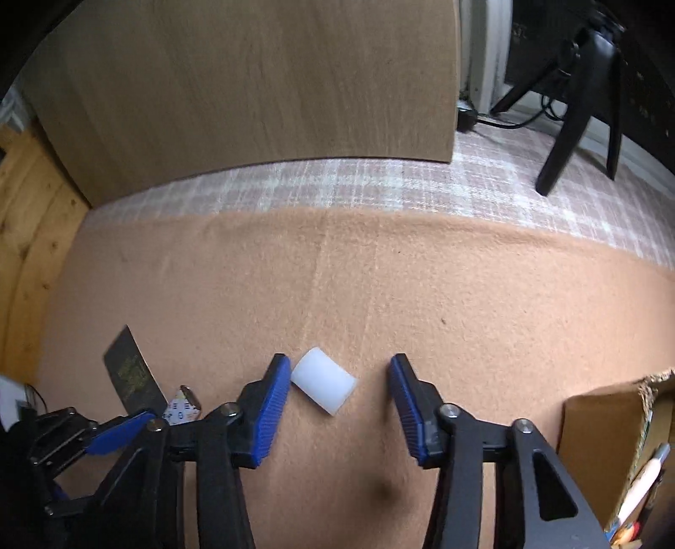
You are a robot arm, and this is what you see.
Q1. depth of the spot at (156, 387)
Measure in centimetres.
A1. Depth: 14.3 centimetres.

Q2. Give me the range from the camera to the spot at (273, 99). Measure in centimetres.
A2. About 15.2 centimetres.

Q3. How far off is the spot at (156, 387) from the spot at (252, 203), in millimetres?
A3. My estimate is 158 millimetres.

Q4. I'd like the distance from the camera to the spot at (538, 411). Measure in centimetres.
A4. I'd say 9.8 centimetres.

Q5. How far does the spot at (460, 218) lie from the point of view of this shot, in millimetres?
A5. Close to 147 millimetres.

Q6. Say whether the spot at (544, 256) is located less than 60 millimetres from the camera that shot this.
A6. No

